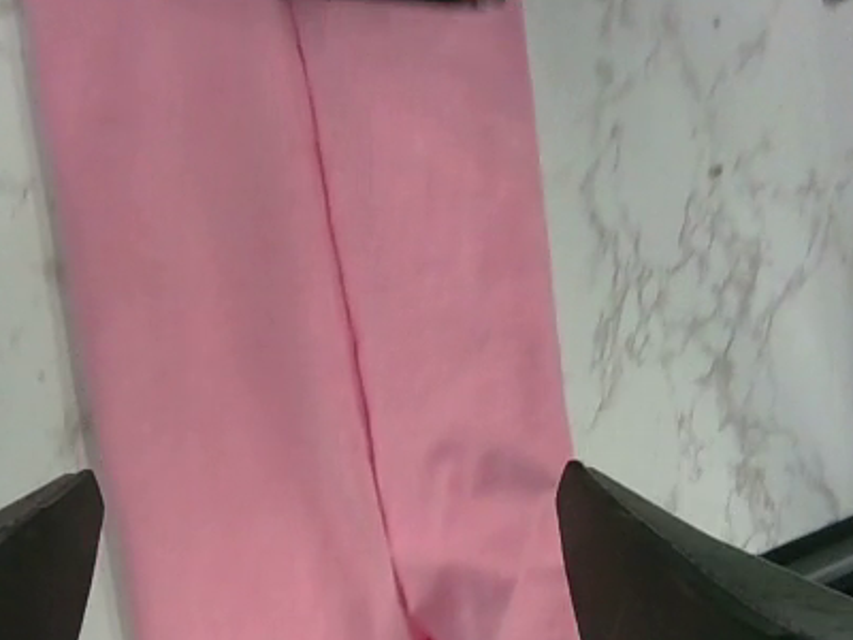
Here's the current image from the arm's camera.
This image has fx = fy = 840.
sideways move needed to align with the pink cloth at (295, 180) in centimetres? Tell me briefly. It's 1.4 cm to the left.
